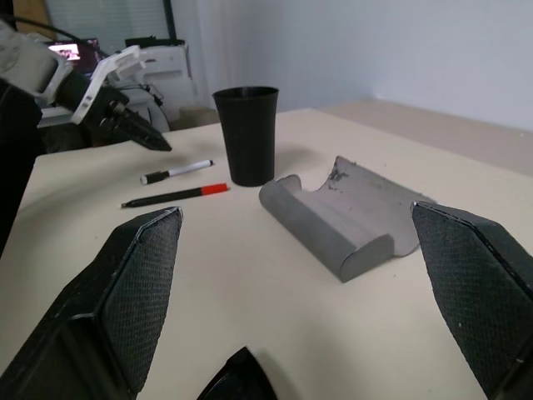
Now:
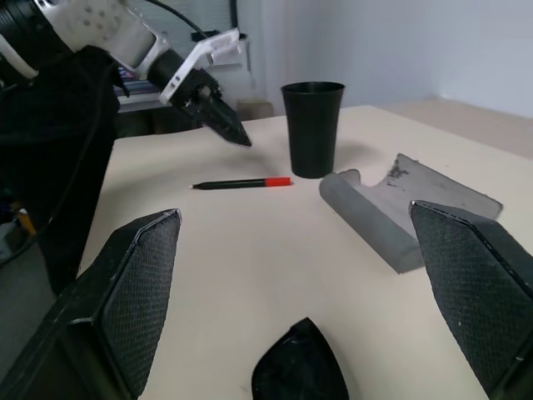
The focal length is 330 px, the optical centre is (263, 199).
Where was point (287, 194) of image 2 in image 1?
[226, 204]
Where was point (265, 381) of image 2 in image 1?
out of view
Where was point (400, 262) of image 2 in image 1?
[342, 271]
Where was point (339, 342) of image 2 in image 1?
[282, 368]
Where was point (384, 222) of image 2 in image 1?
[324, 230]
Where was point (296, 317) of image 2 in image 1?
[237, 344]
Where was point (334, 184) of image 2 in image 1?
[273, 192]
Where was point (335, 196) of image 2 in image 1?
[274, 204]
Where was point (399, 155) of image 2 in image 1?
[337, 158]
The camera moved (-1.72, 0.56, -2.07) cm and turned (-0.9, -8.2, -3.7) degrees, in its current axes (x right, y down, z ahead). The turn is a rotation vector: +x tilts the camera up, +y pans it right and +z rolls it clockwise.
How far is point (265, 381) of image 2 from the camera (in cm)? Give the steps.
Same point in image 1: out of view, so can't triangulate
Depth by eye ~ 19.2 cm
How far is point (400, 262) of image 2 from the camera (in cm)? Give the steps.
Same point in image 1: (342, 271)
Lens distortion: small
Corrected for the turn = (342, 271) rotated by (0.9, 8.2, 3.7) degrees = (389, 275)
Parallax in y = 275 - 262 = 13 px
Pixels from centre = 275 - 199 = 76 px
Depth = (focal length * move down - pixels from centre * move ahead) / parallax = (330 * 0.56 - 76 * (-2.07)) / 13 = (184.8 - (-157.32)) / 13 = 342.12 / 13 = 26.3 cm
